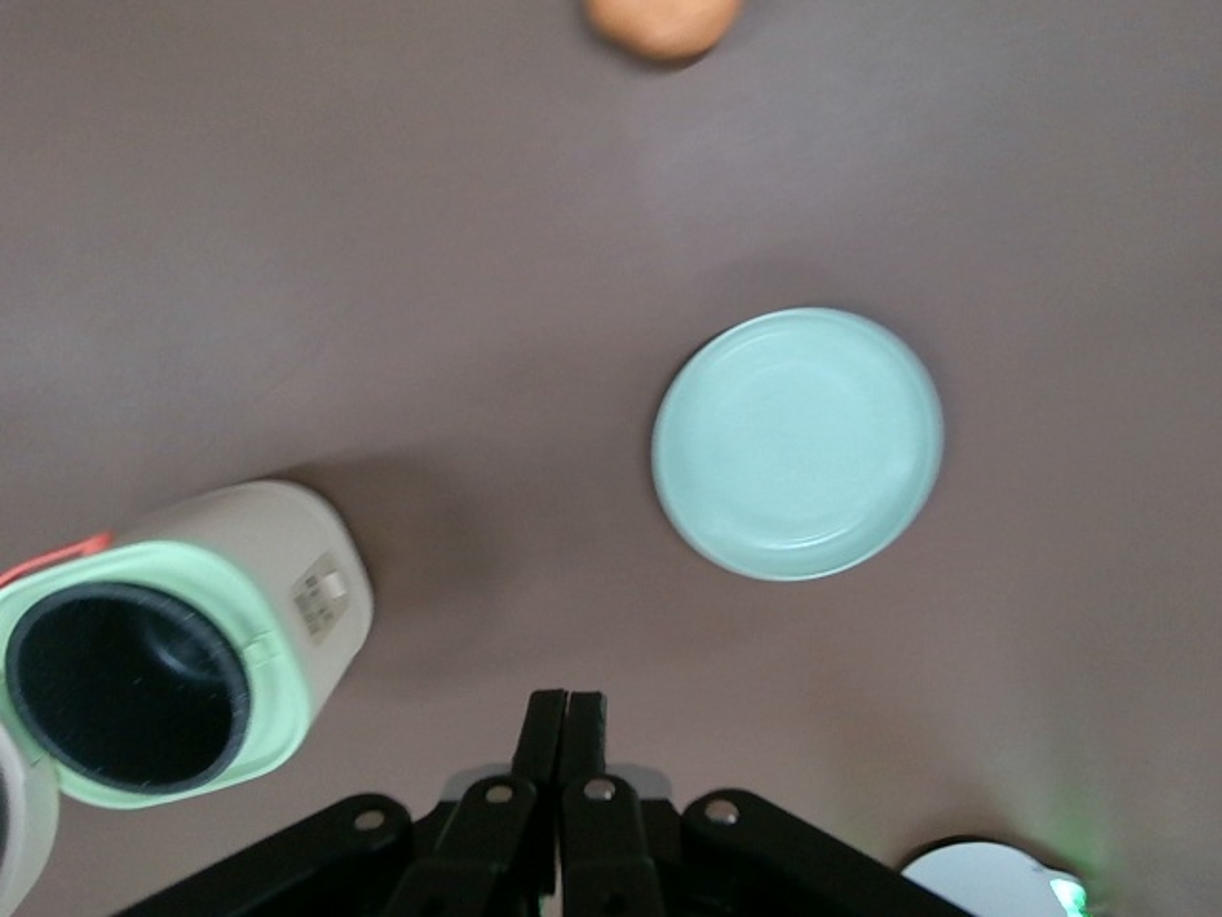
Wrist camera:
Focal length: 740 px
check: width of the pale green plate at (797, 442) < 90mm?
no
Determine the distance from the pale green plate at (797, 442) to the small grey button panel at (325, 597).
Straight line: 348mm.
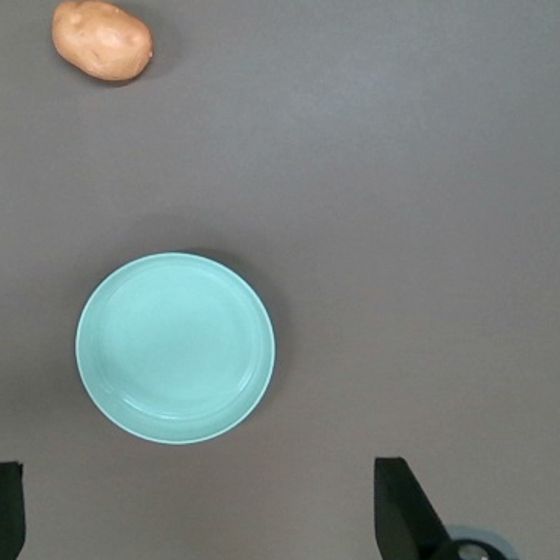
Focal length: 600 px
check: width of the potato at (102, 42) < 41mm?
no
